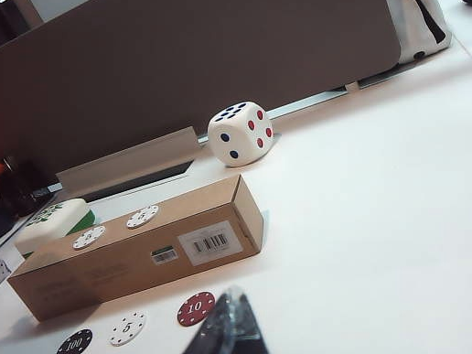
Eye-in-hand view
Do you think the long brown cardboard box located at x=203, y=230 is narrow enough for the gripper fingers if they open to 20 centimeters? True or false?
True
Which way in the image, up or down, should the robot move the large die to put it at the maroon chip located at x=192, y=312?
down
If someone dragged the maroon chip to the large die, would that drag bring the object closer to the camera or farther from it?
farther
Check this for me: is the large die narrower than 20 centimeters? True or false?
True
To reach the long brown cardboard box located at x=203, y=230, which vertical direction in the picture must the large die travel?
down
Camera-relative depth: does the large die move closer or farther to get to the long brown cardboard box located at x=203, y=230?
closer
